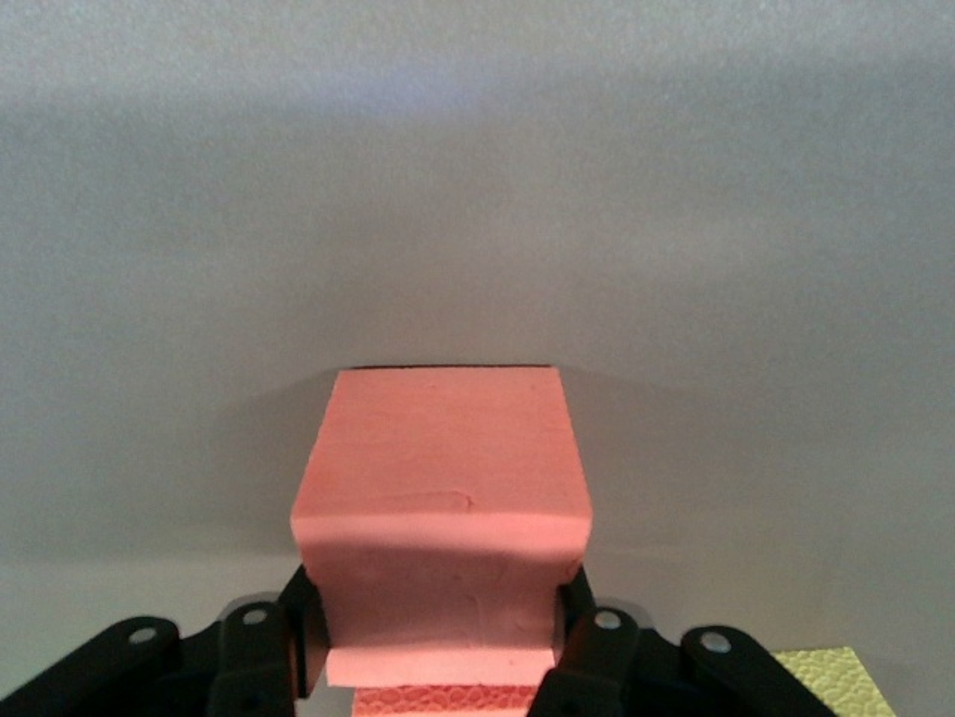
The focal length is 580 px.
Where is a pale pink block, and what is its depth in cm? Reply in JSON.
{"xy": [442, 508], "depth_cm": 12.2}
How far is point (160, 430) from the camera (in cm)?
17.8
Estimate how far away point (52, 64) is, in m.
0.13
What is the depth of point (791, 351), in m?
0.17
